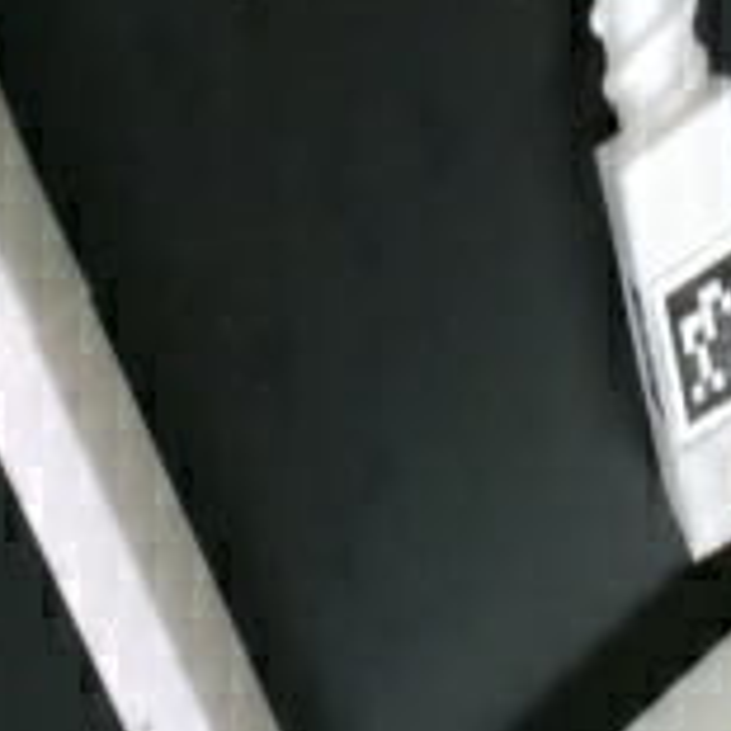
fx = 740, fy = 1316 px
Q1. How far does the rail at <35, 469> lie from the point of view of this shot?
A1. 20.2 centimeters

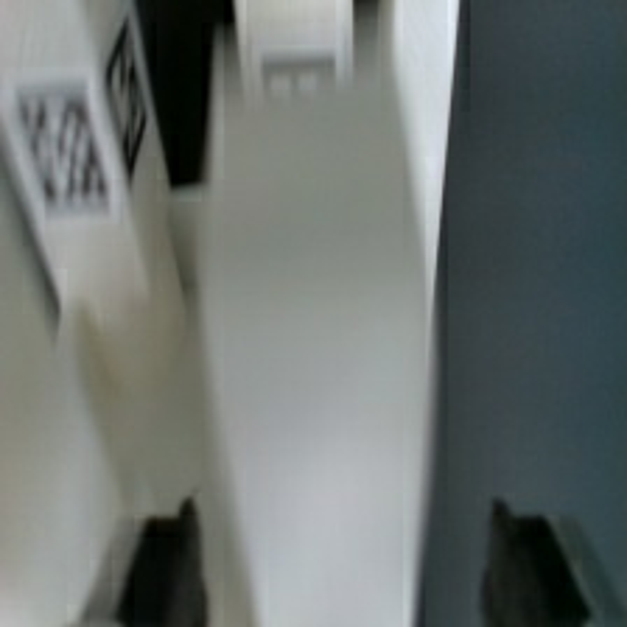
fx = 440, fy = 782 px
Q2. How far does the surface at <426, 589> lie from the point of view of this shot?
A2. 22.6 centimeters

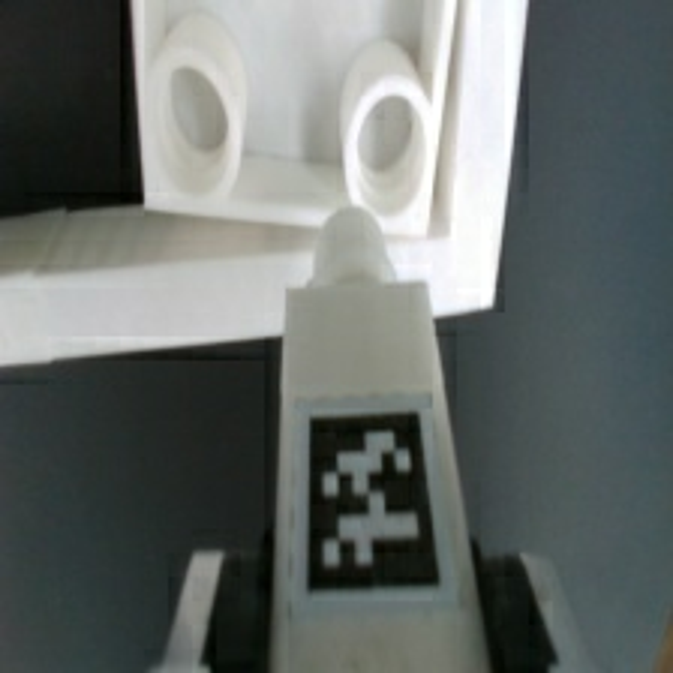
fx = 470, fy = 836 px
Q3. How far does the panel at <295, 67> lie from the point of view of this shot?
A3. 18.3 centimeters

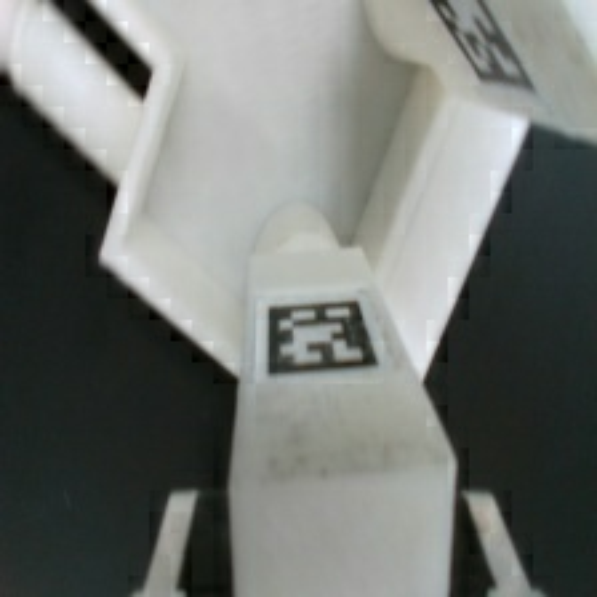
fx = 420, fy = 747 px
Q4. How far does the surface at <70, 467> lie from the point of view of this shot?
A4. 14.9 centimeters

